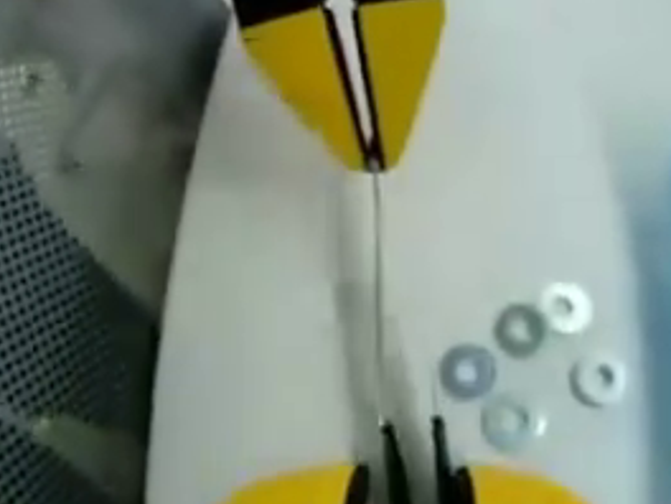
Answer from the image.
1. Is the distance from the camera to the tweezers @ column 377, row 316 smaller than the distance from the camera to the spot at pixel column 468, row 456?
No.
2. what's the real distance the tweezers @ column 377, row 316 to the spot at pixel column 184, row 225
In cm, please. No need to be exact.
The actual distance between the tweezers @ column 377, row 316 and the spot at pixel column 184, row 225 is close to 7 cm.
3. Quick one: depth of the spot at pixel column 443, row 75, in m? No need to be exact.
Relative to the camera, the spot at pixel column 443, row 75 sits at a depth of 0.20 m.
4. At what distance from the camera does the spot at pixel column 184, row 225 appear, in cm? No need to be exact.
The camera sees the spot at pixel column 184, row 225 at a depth of 17 cm.
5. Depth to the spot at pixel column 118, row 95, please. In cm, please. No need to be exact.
Relative to the camera, the spot at pixel column 118, row 95 sits at a depth of 18 cm.
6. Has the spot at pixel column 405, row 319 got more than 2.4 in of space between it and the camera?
Yes.
